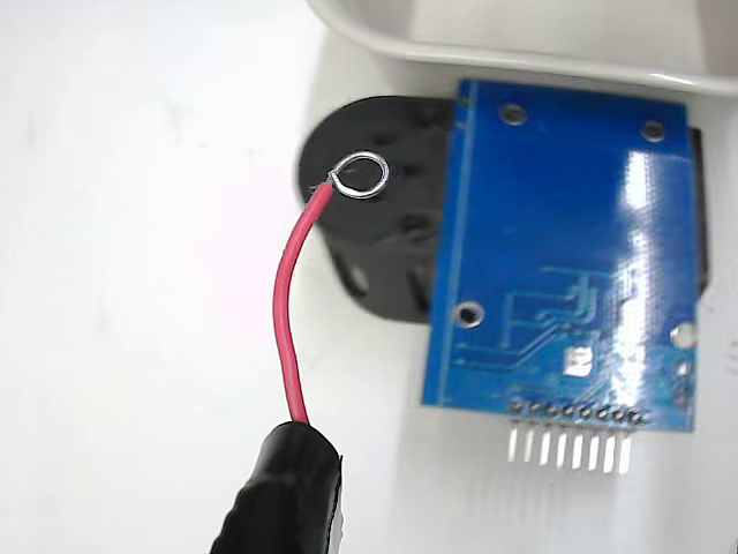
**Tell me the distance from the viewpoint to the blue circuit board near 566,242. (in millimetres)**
249 mm

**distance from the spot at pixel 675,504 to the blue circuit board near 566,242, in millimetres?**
123 mm

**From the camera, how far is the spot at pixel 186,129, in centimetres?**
38.7 cm

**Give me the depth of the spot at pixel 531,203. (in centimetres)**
25.3 cm

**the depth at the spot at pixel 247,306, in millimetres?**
345 mm

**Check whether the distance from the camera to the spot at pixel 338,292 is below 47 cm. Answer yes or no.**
yes

